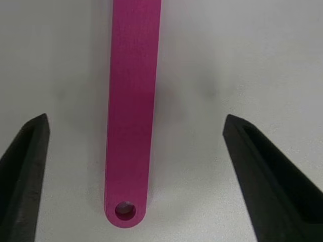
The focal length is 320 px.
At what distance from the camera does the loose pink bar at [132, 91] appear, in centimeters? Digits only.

12.7

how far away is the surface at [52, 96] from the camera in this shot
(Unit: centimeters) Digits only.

13.2

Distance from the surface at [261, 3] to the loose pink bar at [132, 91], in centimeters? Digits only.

6.4

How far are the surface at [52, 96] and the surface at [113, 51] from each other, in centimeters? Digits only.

3.3

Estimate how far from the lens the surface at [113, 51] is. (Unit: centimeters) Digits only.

12.2

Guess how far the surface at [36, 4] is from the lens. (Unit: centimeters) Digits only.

12.5

